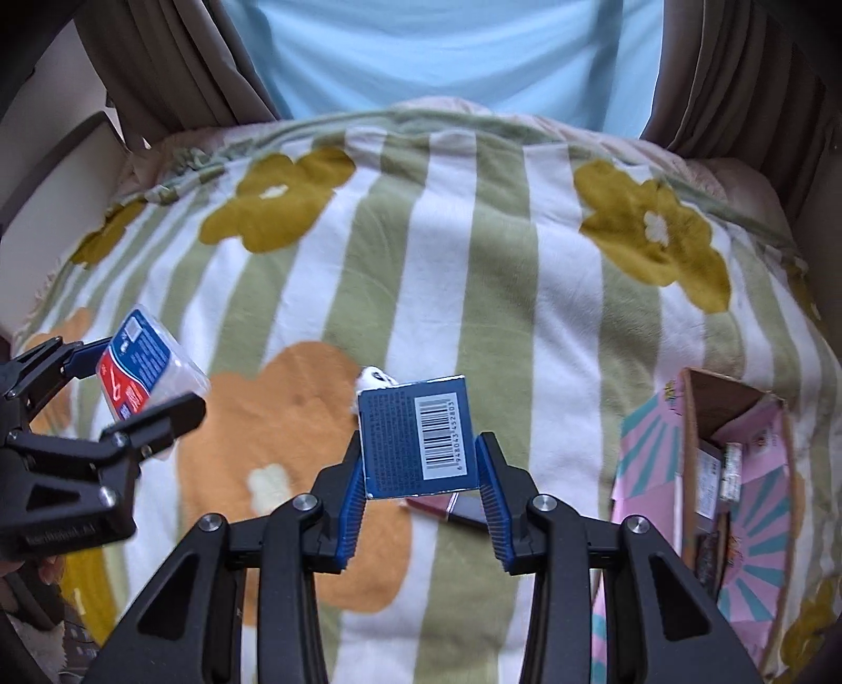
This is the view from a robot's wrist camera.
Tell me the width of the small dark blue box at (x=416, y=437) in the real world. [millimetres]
Close to 36 mm.
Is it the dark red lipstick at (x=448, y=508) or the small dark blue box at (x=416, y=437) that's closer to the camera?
The small dark blue box is nearer the lens.
